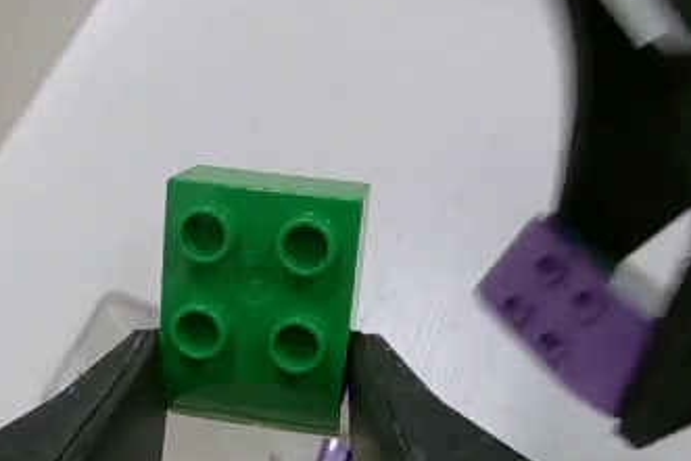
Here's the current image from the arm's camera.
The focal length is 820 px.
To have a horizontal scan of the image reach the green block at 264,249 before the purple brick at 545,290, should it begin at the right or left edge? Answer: Left
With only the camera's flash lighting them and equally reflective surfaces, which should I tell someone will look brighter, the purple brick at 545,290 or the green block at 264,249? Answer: The green block
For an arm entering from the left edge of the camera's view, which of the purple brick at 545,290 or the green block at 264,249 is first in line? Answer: The green block
